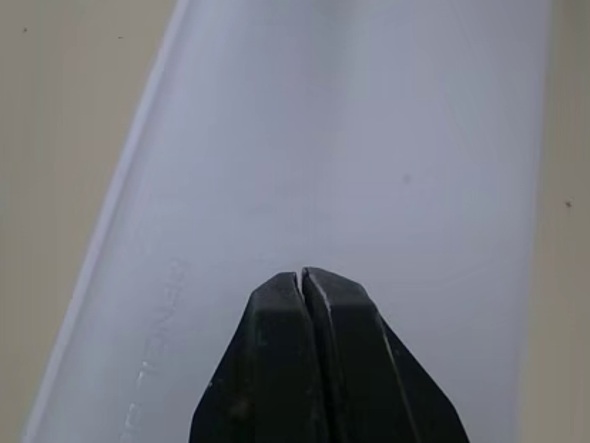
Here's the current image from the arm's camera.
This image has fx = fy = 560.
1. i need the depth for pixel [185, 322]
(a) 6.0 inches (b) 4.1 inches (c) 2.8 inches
b
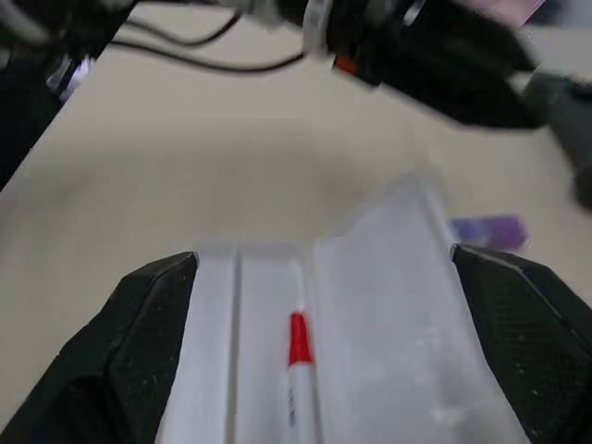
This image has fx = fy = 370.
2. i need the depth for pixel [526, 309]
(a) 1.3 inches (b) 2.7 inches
b
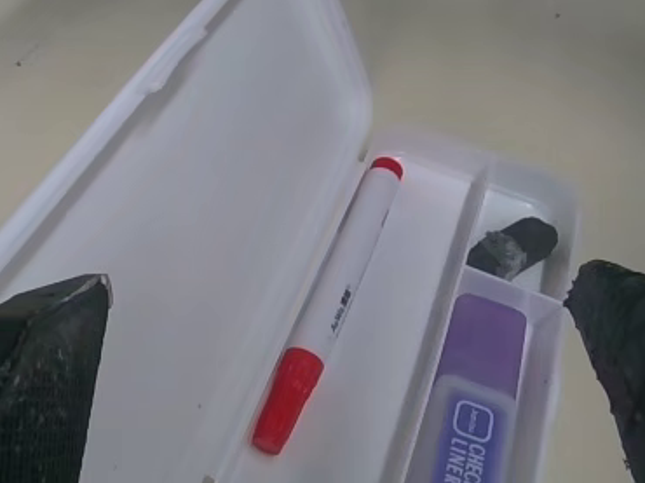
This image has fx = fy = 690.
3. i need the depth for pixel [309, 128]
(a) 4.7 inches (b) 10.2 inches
b
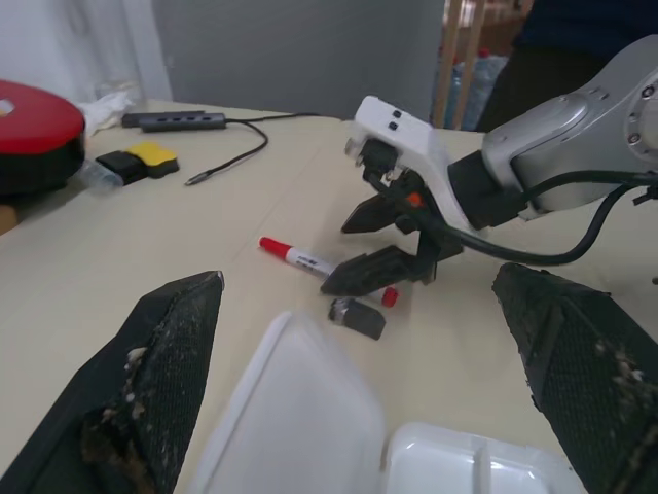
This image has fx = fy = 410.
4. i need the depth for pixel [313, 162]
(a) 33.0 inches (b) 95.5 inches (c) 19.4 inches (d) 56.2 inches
c
